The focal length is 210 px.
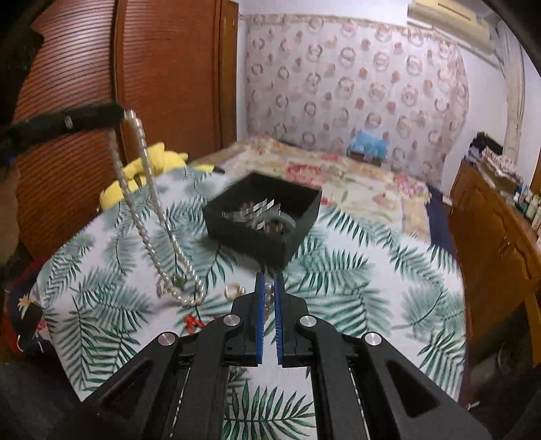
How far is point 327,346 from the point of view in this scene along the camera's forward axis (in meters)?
0.06

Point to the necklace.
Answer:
(137, 219)

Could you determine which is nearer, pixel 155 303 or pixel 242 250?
pixel 155 303

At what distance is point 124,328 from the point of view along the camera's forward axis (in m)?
0.18

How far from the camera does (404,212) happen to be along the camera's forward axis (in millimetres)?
889

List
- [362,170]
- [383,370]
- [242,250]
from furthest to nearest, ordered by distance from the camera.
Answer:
[362,170]
[242,250]
[383,370]

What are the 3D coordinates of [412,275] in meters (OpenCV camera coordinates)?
(0.209, 0.069, 0.248)

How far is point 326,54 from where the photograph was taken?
140.8cm

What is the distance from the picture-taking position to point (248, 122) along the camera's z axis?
87.63 inches

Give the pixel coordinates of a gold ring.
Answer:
(235,291)

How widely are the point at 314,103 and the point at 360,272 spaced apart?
2.02 metres

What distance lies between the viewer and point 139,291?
0.747ft

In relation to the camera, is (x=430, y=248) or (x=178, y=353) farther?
(x=430, y=248)

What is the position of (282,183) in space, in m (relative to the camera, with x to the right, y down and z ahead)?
(0.021, -0.072, 0.335)

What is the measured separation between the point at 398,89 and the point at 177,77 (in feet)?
5.90

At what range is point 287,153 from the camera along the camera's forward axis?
1.38 meters

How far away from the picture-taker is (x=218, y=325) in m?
0.07

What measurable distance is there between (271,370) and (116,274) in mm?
251

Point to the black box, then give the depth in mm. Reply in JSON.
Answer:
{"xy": [264, 234], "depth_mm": 236}

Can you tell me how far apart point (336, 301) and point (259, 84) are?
2347mm
